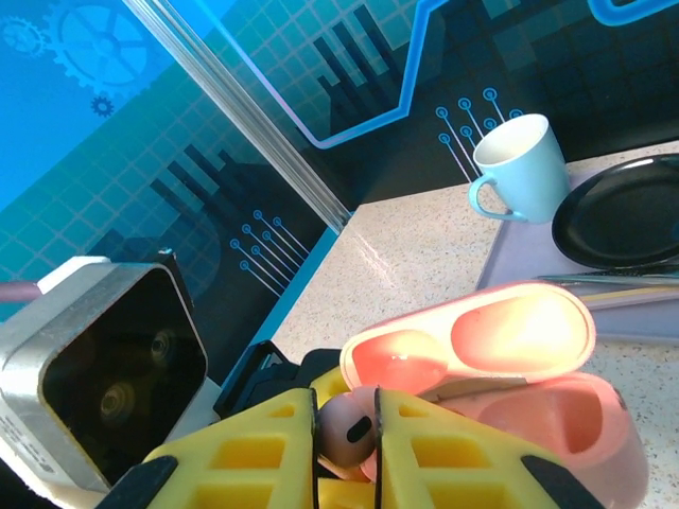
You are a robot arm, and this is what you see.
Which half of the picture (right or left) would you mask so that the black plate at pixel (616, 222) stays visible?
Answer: left
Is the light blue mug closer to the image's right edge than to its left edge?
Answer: yes
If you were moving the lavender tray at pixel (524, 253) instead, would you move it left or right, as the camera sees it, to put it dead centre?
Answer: left
